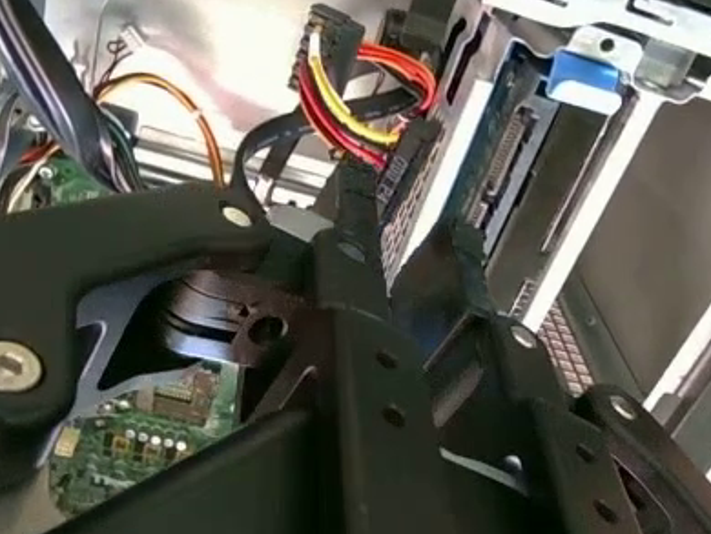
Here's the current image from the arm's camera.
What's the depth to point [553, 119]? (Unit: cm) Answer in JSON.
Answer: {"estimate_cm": 18.2}
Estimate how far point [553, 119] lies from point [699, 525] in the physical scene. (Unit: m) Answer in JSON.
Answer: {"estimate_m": 0.111}
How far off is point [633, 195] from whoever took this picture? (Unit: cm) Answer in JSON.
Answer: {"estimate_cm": 29.3}
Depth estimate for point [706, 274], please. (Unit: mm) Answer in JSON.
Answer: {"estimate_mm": 233}
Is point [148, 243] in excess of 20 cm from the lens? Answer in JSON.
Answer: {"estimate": false}
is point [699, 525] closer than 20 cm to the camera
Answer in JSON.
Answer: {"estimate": true}
